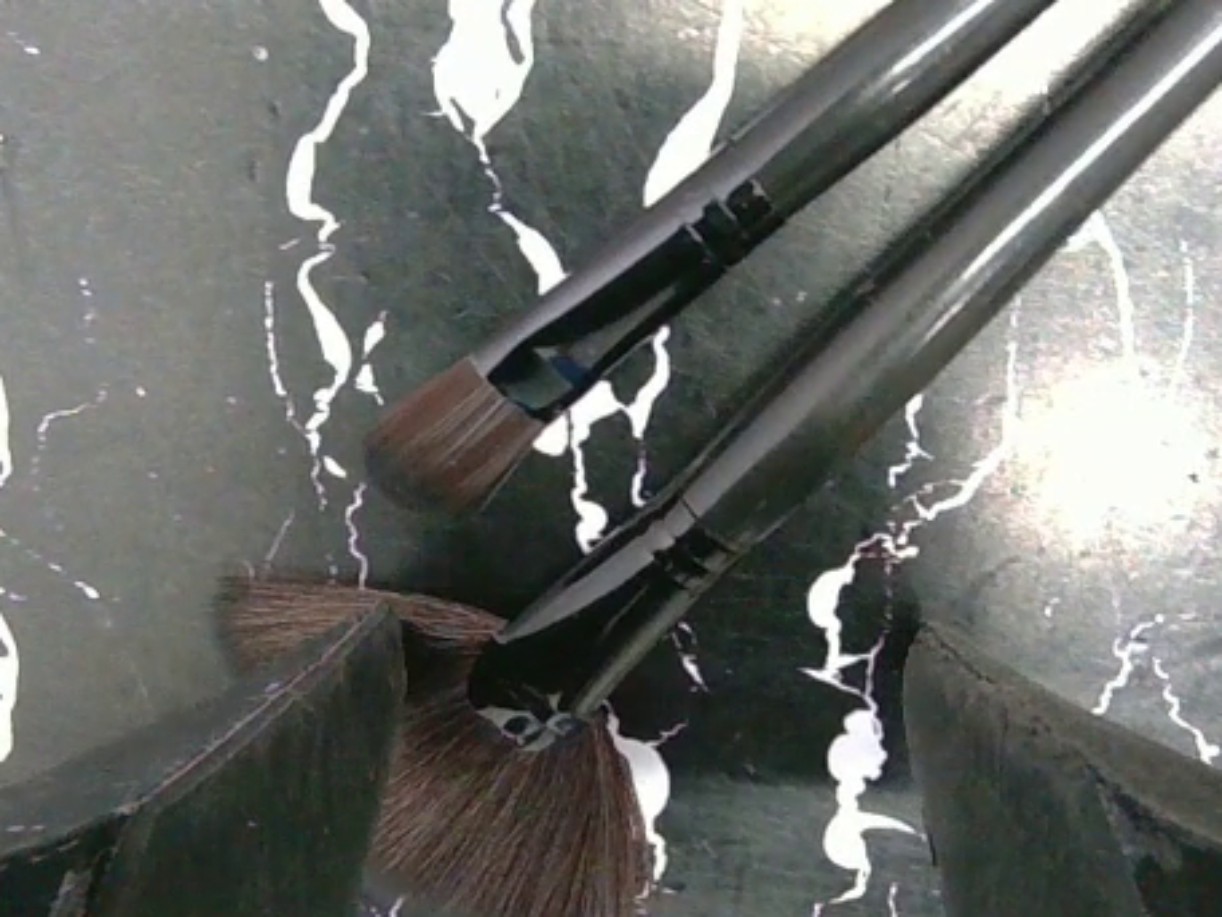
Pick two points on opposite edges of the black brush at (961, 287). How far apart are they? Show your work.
Physical span ≈ 1.4 cm
Edge pixels: (910, 237), (992, 318)
Span in pixels = √((992 - 910)² + (318 - 237)²) = 115 px
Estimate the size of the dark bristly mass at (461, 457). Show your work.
Physical span ≈ 1.7 cm
Edge pixels: (400, 402), (495, 488)
Span in pixels = √((495 - 400)² + (488 - 402)²) = 128 px
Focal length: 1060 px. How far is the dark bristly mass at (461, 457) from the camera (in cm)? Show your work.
Distance from the camera = focal length × physical span / span in pixels = 1060 × 1.7 / 128 = 14.1 cm
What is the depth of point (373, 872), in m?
0.172
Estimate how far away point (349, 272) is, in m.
0.138
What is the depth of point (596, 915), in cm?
17.1
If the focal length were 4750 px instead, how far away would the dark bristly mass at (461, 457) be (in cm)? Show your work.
Distance from the camera = focal length × physical span / span in pixels = 4750 × 1.7 / 128 = 63.1 cm
